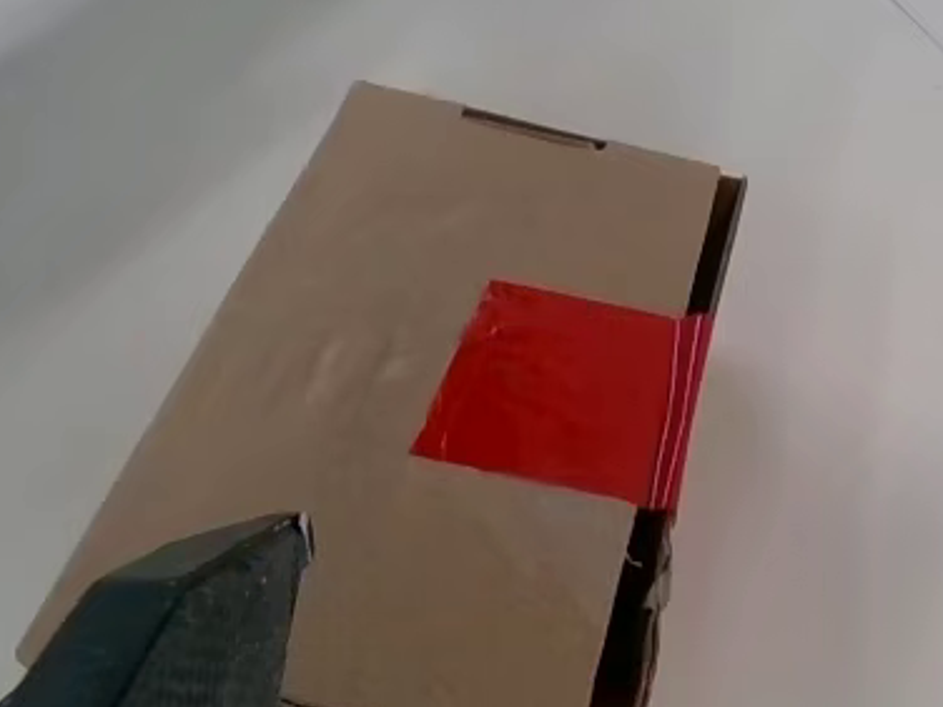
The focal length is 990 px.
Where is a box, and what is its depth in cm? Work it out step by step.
Location: (452, 359)
Edges: (164, 404), (669, 526)
Size in pixels = sqrt((669 - 164)^2 + (526 - 404)^2) = 520 px
Real size: about 9.2 cm
Depth = focal length * real size / size in pixels = 990 * 9.2 / 520 = 17.5 cm
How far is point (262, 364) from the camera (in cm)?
18.3
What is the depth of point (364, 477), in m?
0.172
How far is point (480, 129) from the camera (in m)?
0.225
